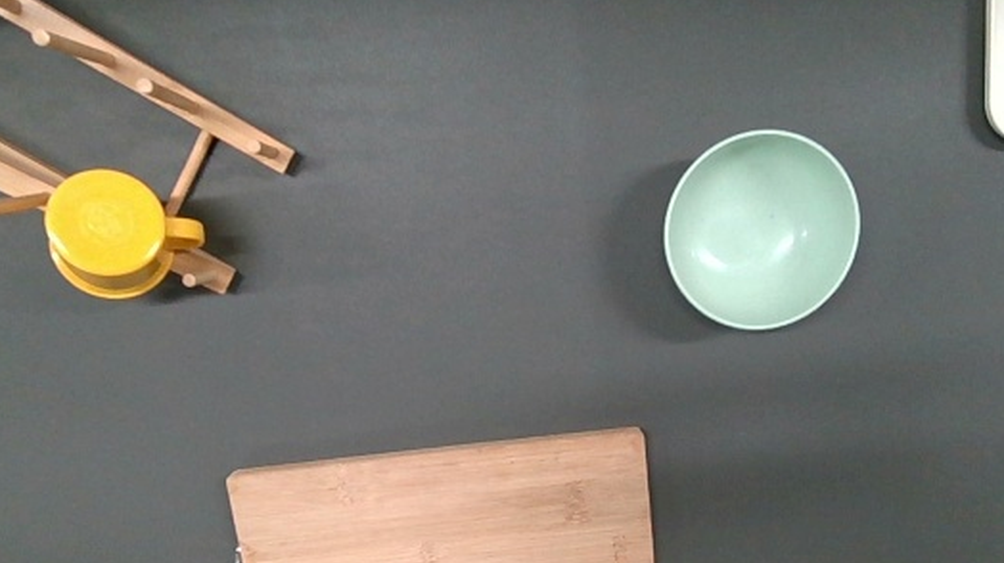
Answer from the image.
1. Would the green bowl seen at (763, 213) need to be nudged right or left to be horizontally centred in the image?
left
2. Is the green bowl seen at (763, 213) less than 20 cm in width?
yes
